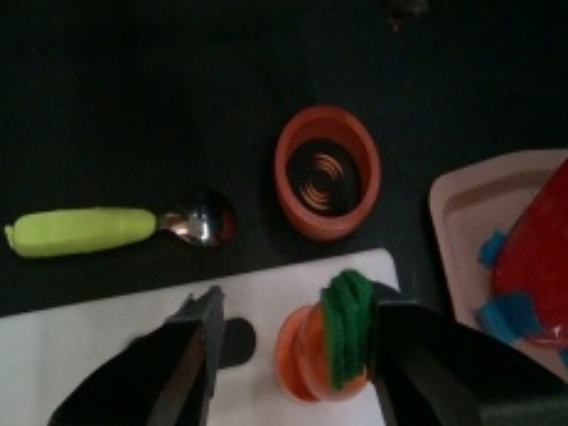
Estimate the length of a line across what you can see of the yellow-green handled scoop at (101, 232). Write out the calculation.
Actual size: about 13.9 cm
Edges: (10, 245), (234, 215)
Size in pixels = sqrt((234 - 10)^2 + (245 - 215)^2) = 226 px
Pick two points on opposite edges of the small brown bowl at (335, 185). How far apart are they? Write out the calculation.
Actual size: about 6.7 cm
Edges: (274, 173), (379, 173)
Size in pixels = 379 - 274 = 105 px
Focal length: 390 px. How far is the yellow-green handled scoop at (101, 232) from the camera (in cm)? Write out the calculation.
Depth = focal length * actual size / size in pixels = 390 * 13.9 / 226 = 24.0 cm
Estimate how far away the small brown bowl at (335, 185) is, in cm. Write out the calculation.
Depth = focal length * actual size / size in pixels = 390 * 6.7 / 105 = 24.9 cm
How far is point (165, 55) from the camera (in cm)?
29.5
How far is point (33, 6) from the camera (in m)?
0.30
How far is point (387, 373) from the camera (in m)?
0.12
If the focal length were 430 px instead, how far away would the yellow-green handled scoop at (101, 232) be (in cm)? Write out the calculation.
Depth = focal length * actual size / size in pixels = 430 * 13.9 / 226 = 26.4 cm
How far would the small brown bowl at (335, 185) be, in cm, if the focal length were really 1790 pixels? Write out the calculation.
Depth = focal length * actual size / size in pixels = 1790 * 6.7 / 105 = 114.2 cm
